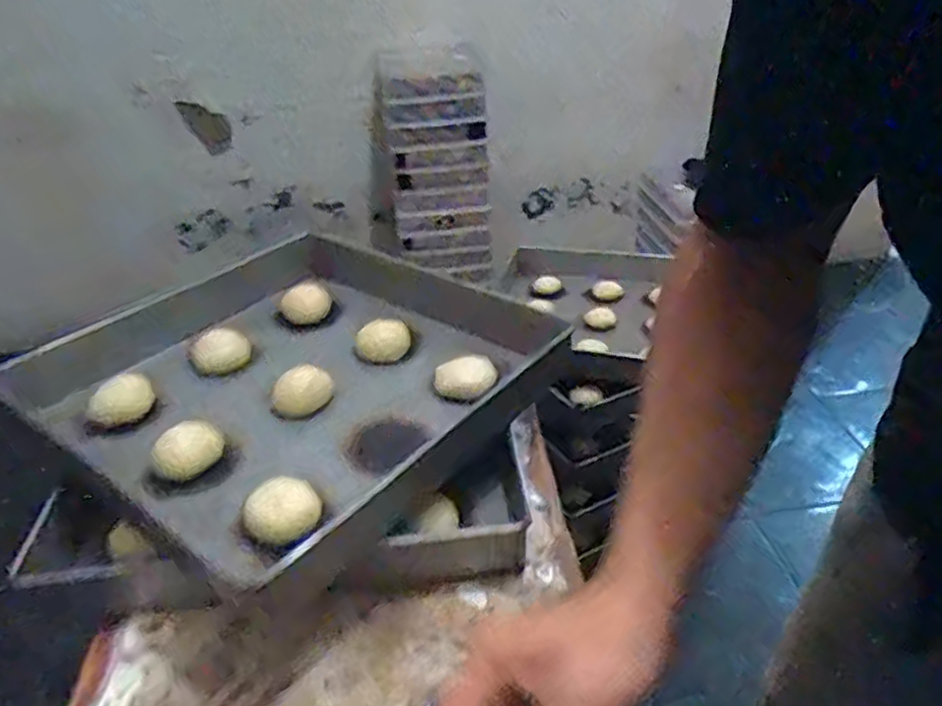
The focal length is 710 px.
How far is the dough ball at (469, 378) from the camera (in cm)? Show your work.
Edge pixels: (433, 378), (497, 378)
True size ≈ 6.5 cm
Size in the image = 497 − 433 = 64 px
Distance from the camera = focal length × true size / size in the image = 710 × 6.5 / 64 = 72.1 cm
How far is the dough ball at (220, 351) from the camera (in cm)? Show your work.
Edge pixels: (189, 351), (252, 351)
True size ≈ 7.0 cm
Size in the image = 252 − 189 = 63 px
Distance from the camera = focal length × true size / size in the image = 710 × 7.0 / 63 = 78.9 cm
